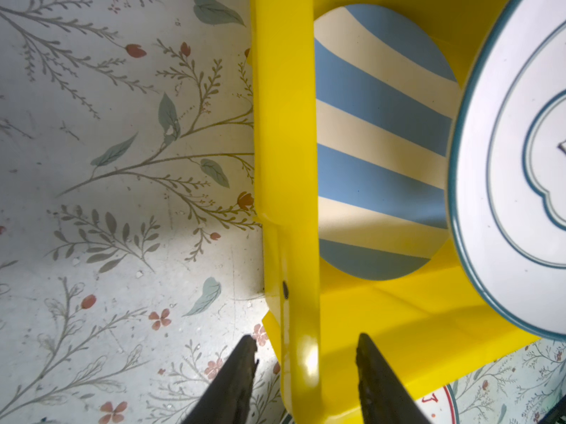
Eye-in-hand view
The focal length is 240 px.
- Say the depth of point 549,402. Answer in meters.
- Point 549,402 sits about 0.322 m away.
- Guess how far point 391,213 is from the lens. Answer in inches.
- Close to 7.7 in.
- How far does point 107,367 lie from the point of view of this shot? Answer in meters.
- It's roughly 0.150 m from the lens.
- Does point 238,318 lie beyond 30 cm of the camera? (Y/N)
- N.
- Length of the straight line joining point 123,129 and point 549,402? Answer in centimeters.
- I'd say 60.9 cm.
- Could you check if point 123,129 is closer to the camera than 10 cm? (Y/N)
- N.
